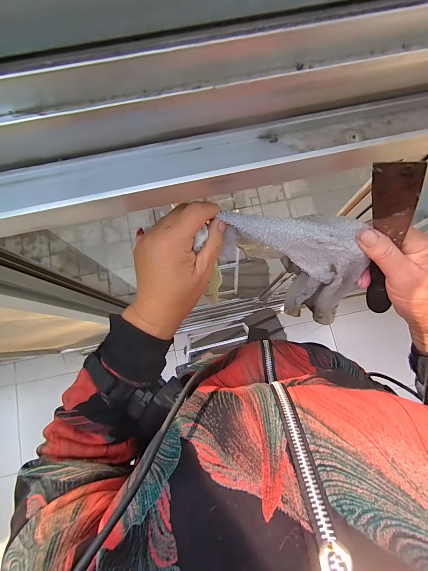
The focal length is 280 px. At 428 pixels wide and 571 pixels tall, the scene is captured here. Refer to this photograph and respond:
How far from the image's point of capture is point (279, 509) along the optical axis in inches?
5.81

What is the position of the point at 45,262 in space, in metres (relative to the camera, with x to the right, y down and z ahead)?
(-1.420, -0.196, 2.322)

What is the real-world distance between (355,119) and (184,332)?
1.76 metres

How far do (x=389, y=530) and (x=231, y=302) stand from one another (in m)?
1.83

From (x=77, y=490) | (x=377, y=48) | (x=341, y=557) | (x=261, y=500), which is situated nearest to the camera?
(x=341, y=557)

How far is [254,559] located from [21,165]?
0.941 ft

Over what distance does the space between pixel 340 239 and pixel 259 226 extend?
0.258 ft

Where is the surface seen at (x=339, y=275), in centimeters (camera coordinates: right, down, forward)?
(12.8, -1.0, 28.1)

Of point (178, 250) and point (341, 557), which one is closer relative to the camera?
point (341, 557)

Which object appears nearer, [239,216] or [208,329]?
[239,216]

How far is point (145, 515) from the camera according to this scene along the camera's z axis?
0.572ft

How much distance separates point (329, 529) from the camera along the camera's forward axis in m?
0.13

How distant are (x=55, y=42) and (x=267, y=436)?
11.59 inches

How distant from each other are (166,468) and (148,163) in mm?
226

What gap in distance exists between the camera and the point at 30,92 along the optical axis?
0.17m

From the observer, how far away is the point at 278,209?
7.498ft

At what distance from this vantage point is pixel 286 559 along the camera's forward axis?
130mm

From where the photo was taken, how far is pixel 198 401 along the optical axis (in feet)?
0.80

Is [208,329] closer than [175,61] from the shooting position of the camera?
No

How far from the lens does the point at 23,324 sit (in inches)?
44.74

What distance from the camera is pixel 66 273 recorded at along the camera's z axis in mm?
2270

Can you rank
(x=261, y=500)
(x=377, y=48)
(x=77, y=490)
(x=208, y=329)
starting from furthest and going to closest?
(x=208, y=329), (x=77, y=490), (x=377, y=48), (x=261, y=500)

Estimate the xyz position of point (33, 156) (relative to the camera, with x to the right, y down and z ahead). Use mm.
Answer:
(-134, -95, 204)
